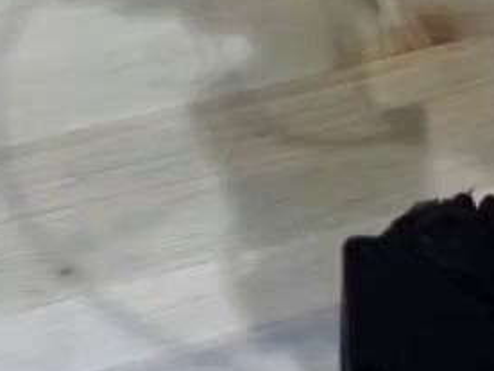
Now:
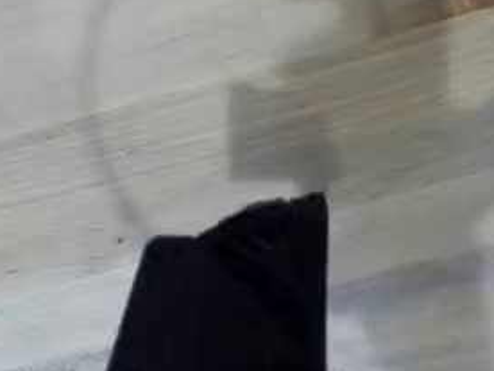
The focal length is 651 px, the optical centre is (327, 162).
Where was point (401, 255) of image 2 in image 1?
hidden
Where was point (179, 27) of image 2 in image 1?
[137, 51]
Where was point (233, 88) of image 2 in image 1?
[191, 115]
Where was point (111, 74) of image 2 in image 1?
[62, 97]
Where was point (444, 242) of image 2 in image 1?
hidden
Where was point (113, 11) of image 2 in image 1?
[67, 32]
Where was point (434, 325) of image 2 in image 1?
hidden
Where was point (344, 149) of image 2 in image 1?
[302, 178]
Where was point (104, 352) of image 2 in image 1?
out of view
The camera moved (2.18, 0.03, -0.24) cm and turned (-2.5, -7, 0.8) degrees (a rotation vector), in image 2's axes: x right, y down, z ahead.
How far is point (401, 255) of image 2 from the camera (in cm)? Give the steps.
Same point in image 1: hidden, so can't triangulate
Estimated depth ~ 39.8 cm
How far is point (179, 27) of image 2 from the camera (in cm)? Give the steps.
Same point in image 1: (137, 51)
Lens distortion: small
With the camera's turn undone = (137, 51) rotated by (2.5, 7, -0.8) degrees = (218, 27)
Parallax in x = 218 - 179 = 39 px
Pixels from centre = 218 - 327 = -109 px
Depth = (focal length * move right - pixels from centre * move ahead) / parallax = (651 * 2.18 - (-109) * (-0.24)) / 39 = (1419.18 - 26.16) / 39 = 1393.02 / 39 = 35.7 cm
